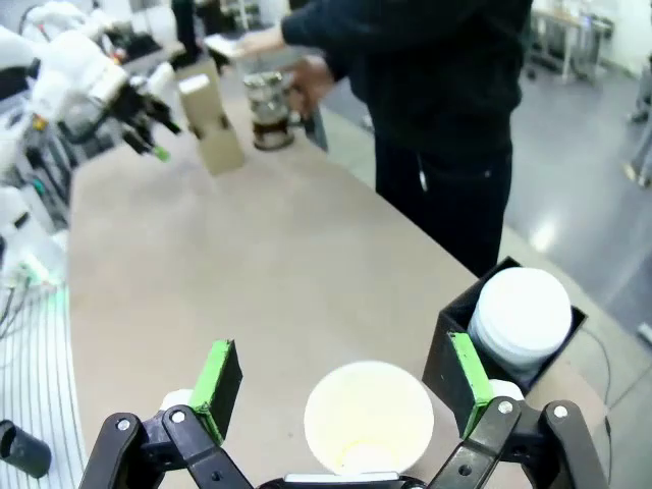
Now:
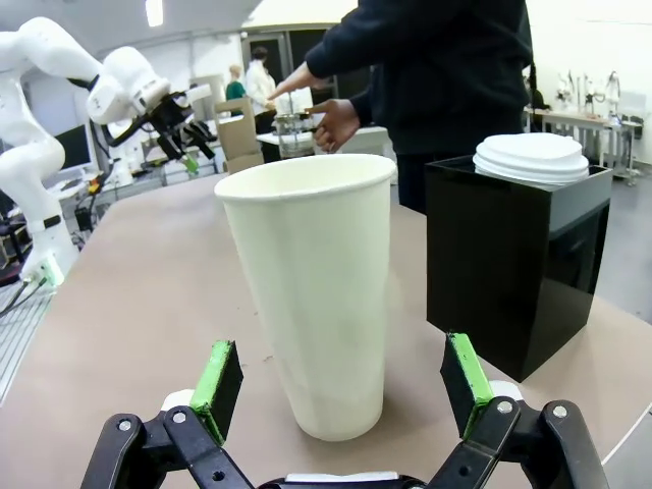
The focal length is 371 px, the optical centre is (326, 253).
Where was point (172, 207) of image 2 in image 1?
[144, 185]
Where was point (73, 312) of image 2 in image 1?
[103, 370]
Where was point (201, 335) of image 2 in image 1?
[242, 402]
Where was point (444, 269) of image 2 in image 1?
[442, 371]
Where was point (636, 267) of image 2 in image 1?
[596, 177]
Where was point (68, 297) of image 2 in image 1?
[88, 348]
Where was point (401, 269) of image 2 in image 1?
[397, 311]
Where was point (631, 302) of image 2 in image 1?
[588, 215]
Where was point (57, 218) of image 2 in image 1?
[26, 215]
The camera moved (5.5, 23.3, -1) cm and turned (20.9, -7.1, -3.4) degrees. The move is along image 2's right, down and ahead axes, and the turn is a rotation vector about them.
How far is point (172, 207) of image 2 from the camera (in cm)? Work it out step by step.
Match in image 1: (144, 185)
Lens distortion: too large to triangulate
Estimated depth ≈ 85.3 cm
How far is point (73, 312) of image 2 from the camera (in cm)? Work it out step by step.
Match in image 1: (103, 370)
Lens distortion: too large to triangulate
Estimated depth ≈ 41.6 cm
